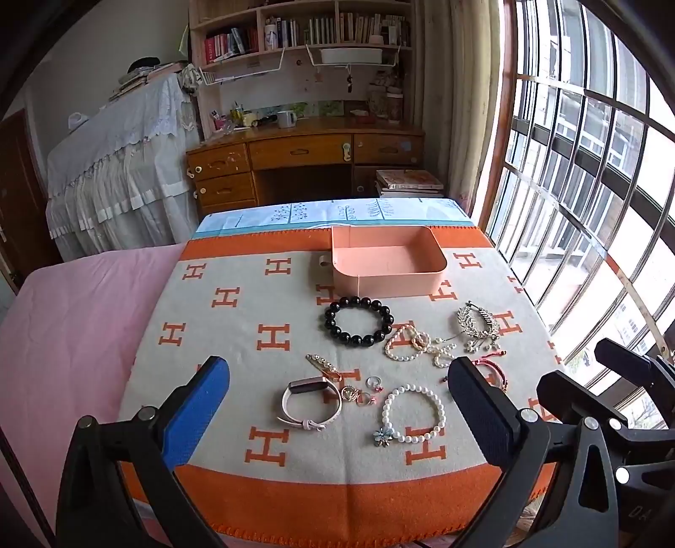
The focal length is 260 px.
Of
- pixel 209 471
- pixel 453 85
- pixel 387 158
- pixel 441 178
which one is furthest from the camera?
pixel 387 158

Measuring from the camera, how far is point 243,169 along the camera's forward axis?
3.692 feet

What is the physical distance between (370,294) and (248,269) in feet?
0.73

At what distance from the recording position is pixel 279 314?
37.0cm

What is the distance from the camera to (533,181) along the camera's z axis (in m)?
0.64

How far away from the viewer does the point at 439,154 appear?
0.97 metres

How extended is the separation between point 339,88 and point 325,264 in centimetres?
143.7

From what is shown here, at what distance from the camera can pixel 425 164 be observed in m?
1.11

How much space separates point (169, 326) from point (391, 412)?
0.35 meters

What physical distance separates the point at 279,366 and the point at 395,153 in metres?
1.12

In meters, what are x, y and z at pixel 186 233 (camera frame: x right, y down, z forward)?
(-0.843, -0.293, 1.274)

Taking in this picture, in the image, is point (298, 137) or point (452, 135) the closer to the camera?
point (452, 135)

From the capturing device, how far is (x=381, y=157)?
110.4 cm

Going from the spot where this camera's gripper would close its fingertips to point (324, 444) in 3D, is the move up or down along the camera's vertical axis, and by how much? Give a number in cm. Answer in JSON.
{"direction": "down", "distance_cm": 13.5}

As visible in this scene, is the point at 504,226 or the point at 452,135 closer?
the point at 452,135

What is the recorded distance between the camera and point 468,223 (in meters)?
0.53

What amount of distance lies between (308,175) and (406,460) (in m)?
1.47

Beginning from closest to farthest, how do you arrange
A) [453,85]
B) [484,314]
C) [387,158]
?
[484,314]
[453,85]
[387,158]

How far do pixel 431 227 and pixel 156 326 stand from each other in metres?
0.56

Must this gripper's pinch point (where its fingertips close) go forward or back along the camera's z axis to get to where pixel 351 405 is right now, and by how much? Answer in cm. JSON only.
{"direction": "forward", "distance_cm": 14.0}

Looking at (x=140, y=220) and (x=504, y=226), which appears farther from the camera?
(x=140, y=220)

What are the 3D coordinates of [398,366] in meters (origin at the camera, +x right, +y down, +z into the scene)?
(0.077, 0.099, 0.302)

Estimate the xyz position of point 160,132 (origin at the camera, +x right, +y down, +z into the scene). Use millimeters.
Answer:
(-913, -796, 940)

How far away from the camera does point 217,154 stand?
3.456 feet

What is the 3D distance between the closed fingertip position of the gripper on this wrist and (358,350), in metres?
0.20

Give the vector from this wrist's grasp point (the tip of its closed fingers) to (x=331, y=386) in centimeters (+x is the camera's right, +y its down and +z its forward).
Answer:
(-0.4, 7.9, 14.6)

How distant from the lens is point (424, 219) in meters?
0.54
